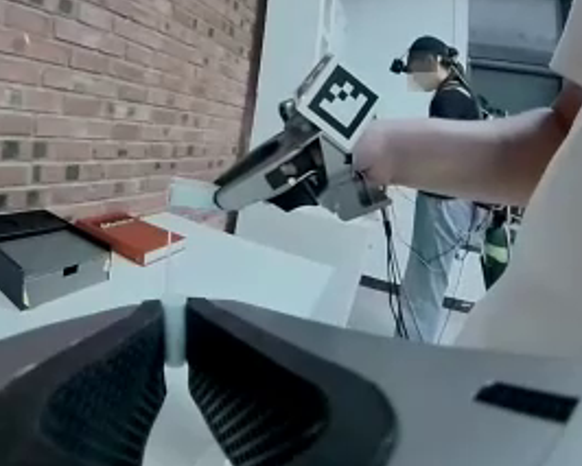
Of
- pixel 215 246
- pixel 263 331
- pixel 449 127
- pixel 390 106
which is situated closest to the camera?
pixel 263 331

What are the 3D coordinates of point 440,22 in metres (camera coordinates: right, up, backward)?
(1.253, 1.465, -2.256)

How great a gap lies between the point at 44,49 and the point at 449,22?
2749mm

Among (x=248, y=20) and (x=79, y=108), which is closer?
(x=79, y=108)

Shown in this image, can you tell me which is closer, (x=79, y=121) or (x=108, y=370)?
(x=108, y=370)

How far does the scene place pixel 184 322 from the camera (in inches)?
4.45

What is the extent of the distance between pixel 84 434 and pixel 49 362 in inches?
0.78

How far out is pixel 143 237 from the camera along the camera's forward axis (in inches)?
31.04

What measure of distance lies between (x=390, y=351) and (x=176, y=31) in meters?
1.112

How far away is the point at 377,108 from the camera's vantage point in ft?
1.005

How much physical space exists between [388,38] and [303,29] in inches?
54.50

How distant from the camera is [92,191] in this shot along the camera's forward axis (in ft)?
2.562

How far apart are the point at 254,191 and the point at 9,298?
462mm

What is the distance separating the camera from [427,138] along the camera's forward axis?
343 mm

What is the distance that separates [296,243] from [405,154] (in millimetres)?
1243

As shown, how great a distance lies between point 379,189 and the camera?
0.379 meters

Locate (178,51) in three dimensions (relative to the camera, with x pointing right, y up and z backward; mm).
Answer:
(-344, 593, -930)

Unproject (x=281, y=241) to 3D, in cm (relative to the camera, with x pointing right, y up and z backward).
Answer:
(-4.4, -4.1, -160.3)

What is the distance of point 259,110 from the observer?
4.850ft

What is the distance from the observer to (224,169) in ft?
4.894

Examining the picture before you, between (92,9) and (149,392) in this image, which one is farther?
(92,9)

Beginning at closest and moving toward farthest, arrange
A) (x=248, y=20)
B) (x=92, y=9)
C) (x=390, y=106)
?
(x=92, y=9) < (x=248, y=20) < (x=390, y=106)

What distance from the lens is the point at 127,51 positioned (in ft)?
2.389
